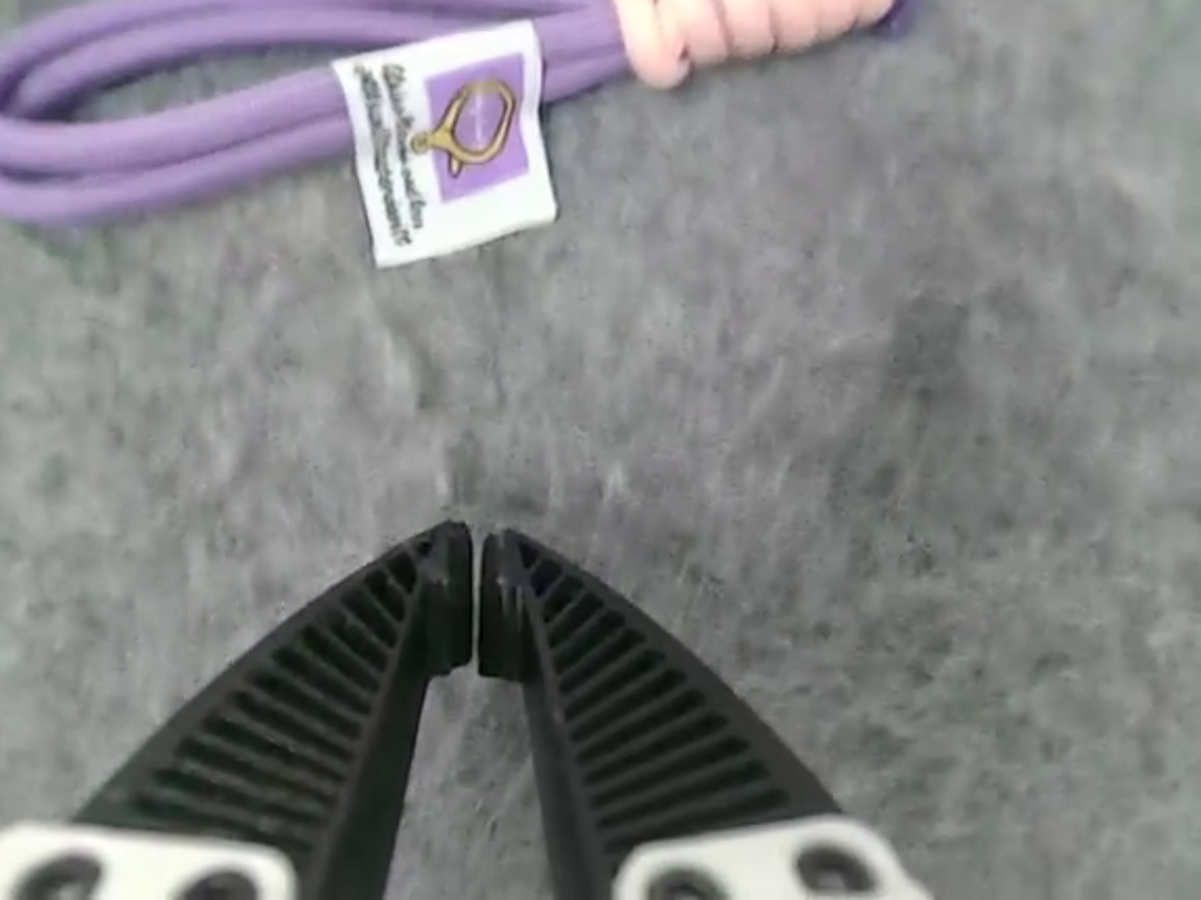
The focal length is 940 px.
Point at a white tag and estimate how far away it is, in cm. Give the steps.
Position in the image: (445, 128)
Opposite edges: (433, 41), (477, 245)
Apparent size = sqrt((477 - 433)^2 + (245 - 41)^2) = 209 px
Physical size: about 3.0 cm
Depth = focal length * physical size / apparent size = 940 * 3.0 / 209 = 13.5 cm
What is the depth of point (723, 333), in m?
0.14
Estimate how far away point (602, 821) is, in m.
0.09
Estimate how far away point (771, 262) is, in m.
0.15
